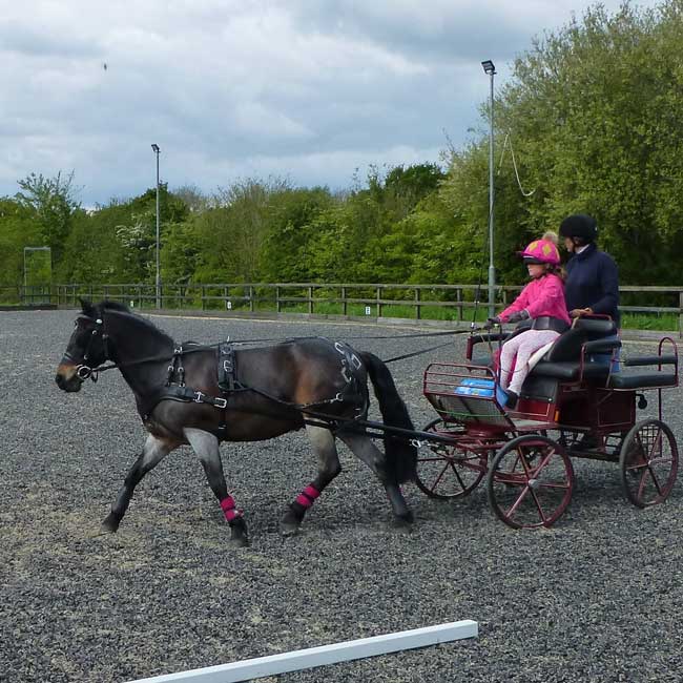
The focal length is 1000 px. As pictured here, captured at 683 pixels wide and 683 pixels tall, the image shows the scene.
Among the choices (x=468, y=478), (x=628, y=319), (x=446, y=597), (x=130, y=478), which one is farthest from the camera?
(x=628, y=319)

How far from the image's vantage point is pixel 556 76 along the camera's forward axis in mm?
31688

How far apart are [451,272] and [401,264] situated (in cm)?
288

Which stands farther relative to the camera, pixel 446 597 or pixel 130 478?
pixel 130 478

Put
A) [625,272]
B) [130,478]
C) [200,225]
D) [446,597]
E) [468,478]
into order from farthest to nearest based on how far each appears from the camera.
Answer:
1. [200,225]
2. [625,272]
3. [468,478]
4. [130,478]
5. [446,597]

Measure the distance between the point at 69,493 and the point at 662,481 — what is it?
4486 mm

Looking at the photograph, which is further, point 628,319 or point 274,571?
point 628,319

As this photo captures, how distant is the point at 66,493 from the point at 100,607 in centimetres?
286

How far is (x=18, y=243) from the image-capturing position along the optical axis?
165 feet

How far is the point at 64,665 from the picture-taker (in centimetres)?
413

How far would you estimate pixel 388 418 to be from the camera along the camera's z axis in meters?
6.60

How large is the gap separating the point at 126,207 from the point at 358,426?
53.3m

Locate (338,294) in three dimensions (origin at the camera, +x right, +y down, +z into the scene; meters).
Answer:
(-0.10, -1.71, 36.72)

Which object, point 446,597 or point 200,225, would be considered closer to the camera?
point 446,597

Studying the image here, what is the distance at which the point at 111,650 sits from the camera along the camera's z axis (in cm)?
427

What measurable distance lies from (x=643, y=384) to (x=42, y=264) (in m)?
46.8

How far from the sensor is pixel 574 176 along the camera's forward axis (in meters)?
27.5

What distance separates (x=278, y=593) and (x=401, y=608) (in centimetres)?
65

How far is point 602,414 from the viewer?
7.07m

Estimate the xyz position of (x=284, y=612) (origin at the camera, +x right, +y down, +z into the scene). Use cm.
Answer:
(-27, 128, 473)

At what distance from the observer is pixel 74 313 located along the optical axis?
40.6 meters

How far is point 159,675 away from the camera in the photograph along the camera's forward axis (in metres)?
3.99

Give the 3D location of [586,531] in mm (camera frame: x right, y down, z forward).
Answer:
(1531, 1183, 6262)
